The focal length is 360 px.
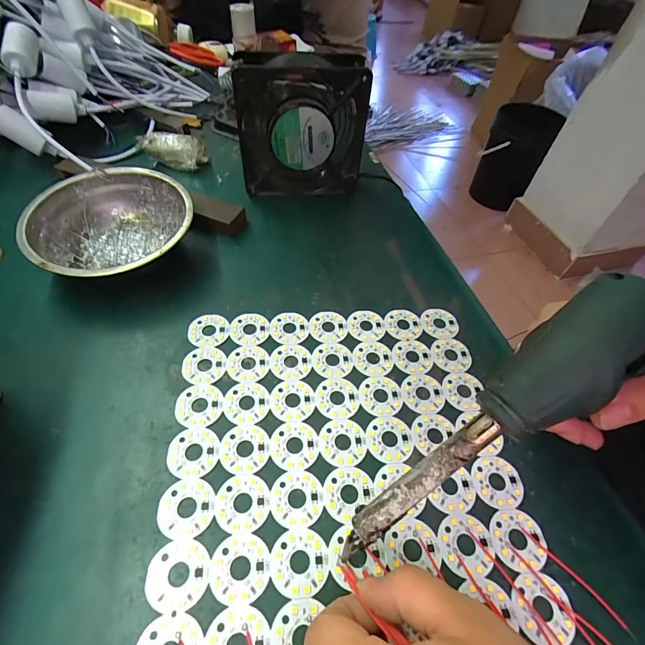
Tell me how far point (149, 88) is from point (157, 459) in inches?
20.16

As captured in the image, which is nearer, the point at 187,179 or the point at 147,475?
the point at 147,475

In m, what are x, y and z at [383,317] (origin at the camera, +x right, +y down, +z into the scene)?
(0.050, -0.004, 0.296)

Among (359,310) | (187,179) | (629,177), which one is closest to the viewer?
(359,310)

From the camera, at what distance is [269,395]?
0.810 ft

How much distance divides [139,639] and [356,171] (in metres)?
0.392

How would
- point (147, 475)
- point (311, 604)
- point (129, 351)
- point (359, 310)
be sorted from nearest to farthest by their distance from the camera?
point (311, 604) → point (147, 475) → point (129, 351) → point (359, 310)

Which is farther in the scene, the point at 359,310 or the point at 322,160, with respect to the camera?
the point at 322,160

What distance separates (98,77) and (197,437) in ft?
1.507

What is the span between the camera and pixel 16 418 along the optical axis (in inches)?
9.03

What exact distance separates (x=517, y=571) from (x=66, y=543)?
0.794 ft

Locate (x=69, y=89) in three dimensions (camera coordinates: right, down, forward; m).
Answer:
(-0.275, -0.253, 0.390)

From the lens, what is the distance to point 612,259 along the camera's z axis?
149.6 cm

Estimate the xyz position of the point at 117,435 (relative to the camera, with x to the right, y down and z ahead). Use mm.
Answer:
(-128, 71, 224)

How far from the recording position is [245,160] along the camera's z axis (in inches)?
14.64

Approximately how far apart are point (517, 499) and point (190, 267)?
0.306m

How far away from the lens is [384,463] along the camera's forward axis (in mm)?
225

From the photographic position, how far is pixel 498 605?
18.4 cm

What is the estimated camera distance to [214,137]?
45.8 cm

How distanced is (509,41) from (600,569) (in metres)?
2.420

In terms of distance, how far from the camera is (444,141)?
222.3 centimetres

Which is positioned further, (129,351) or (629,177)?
(629,177)

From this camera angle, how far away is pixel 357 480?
0.217 m
